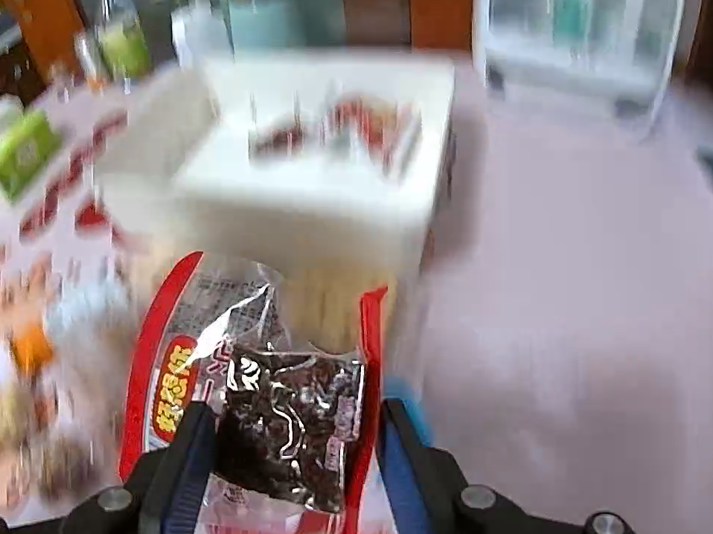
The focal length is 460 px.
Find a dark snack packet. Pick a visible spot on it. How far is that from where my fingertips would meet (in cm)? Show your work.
Where the fingertips would meet: pixel (297, 417), depth ≈ 12.9 cm
Dark snack packet: pixel (290, 419), depth ≈ 10.8 cm
Forward = object depth - fingertip depth = 10.8 - 12.9 = -2.1 cm
Right of the fingertips ≈ -0.2 cm
Down from the fingertips ≈ -0.6 cm
Total distance = sqrt(forward^2 + right^2 + down^2) = sqrt((-2.1)^2 + (-0.2)^2 + (-0.6)^2) = 2.2 cm
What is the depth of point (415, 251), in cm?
31.3
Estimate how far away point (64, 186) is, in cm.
53.7
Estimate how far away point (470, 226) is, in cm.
39.2
